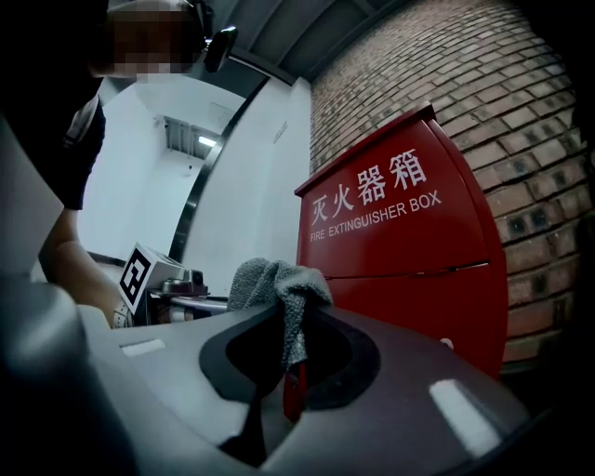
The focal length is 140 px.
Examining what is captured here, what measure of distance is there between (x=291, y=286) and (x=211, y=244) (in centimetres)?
60.5

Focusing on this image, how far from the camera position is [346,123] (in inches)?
23.15

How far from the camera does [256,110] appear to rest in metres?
0.875

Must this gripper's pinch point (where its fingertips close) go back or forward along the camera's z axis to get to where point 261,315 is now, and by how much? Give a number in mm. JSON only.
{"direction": "back", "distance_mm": 22}

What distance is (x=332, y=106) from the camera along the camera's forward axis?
2.427 ft

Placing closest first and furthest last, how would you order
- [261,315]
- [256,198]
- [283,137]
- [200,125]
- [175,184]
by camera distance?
[261,315], [256,198], [283,137], [200,125], [175,184]

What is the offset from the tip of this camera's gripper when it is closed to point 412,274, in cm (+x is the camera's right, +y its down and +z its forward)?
(14.1, -0.6, 2.5)

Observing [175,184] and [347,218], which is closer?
[347,218]

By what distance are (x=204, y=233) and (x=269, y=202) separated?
34.1 centimetres

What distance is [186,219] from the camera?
52.0cm

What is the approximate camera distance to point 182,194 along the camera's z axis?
2.559 meters

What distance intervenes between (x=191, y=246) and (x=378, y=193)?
0.672 metres

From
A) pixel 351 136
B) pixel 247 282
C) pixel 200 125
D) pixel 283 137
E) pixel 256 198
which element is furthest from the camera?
pixel 200 125

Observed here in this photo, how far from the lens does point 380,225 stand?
0.593 feet

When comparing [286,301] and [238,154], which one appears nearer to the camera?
[286,301]

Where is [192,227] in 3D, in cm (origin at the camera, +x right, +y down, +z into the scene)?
(-45.4, -2.8, 53.8)

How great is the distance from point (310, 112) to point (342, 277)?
1.397 metres

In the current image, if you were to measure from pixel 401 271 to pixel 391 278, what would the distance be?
0.014 m

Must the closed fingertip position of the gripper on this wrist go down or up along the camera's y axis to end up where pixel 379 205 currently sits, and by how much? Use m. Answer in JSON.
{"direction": "up", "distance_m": 0.094}

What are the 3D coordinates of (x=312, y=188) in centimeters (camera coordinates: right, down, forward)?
(4.2, -11.5, 34.6)

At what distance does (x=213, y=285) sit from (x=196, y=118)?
2843mm

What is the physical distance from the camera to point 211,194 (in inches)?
24.00

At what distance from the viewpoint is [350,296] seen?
0.193 meters

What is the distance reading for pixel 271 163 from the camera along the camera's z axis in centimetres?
79.6

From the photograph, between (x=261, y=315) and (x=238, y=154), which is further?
(x=238, y=154)

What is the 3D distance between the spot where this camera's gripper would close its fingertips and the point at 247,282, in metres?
0.040

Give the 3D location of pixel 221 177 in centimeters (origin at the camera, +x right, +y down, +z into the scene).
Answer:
(-38.6, -29.4, 65.3)
